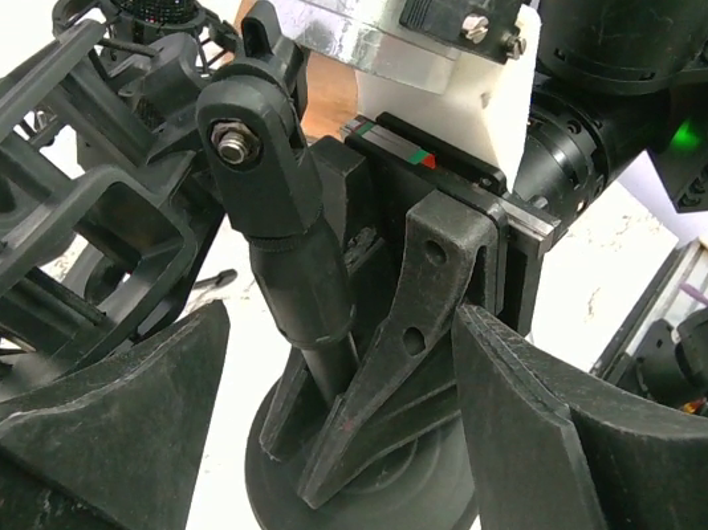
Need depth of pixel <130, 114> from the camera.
12.5 centimetres

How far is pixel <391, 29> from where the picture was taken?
10.7 centimetres

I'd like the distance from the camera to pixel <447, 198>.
14.0 centimetres

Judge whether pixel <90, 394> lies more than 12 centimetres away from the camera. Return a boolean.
False

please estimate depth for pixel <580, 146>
18.1 centimetres

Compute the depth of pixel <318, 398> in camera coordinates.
19.7 centimetres

